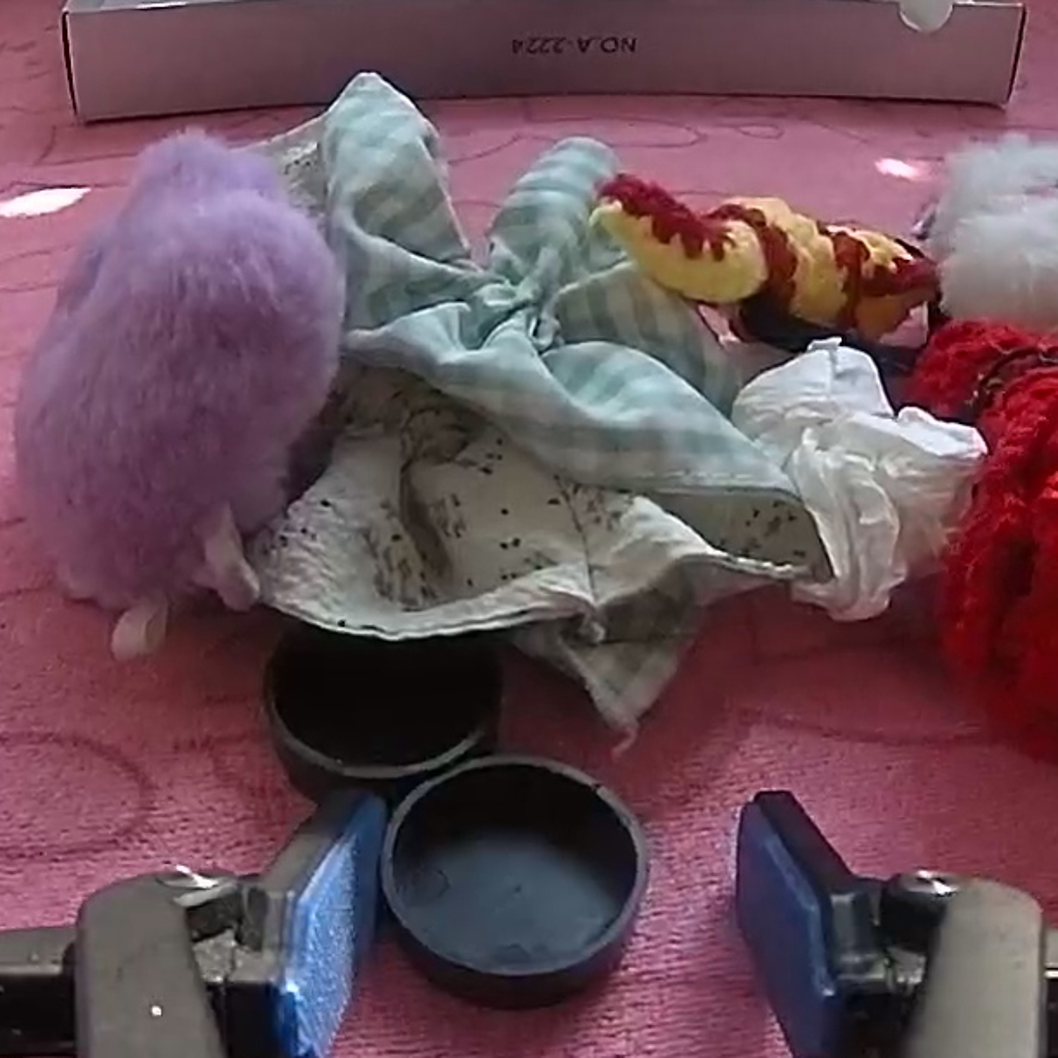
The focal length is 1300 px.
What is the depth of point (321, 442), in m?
0.20
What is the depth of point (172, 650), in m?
0.20
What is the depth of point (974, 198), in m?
0.25
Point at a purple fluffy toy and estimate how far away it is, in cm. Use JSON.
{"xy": [177, 380], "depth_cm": 17.2}
